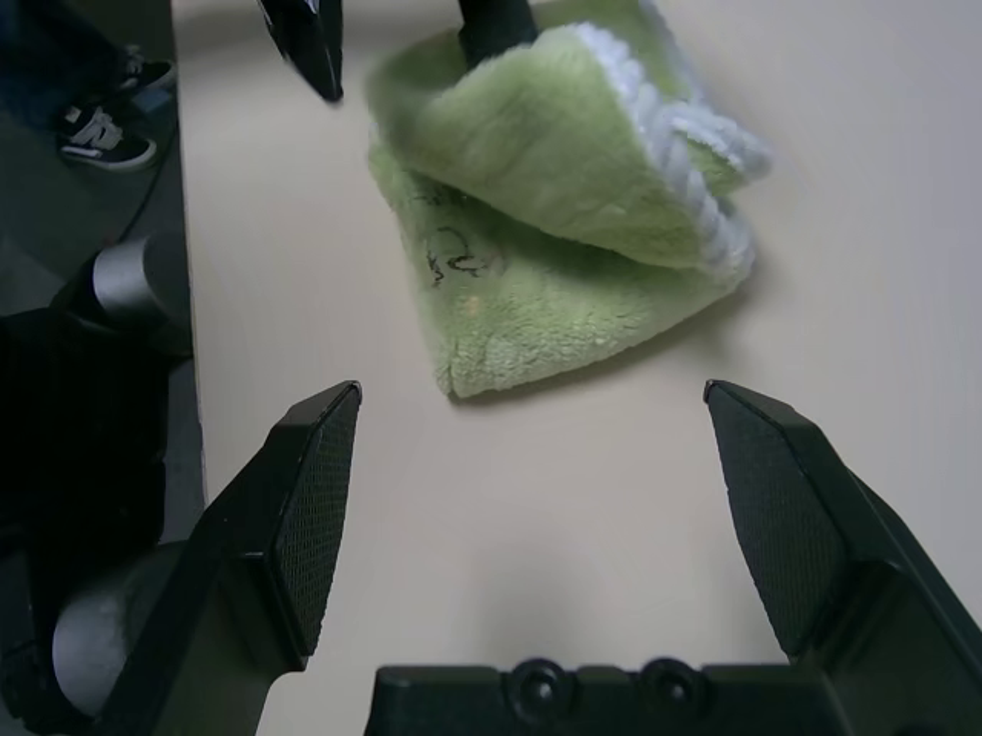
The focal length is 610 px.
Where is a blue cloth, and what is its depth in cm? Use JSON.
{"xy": [56, 60], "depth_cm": 105.9}
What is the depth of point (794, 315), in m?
0.220
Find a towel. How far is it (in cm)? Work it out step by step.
Position in the image: (563, 229)
Opposite edges: (533, 43), (627, 347)
Size in the image = sqrt((627 - 533)**2 + (347 - 43)**2) = 318 px
True size ~ 10.4 cm
Depth = focal length * true size / size in the image = 610 * 10.4 / 318 = 19.9 cm
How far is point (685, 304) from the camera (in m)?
0.214
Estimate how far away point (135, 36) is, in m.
1.222
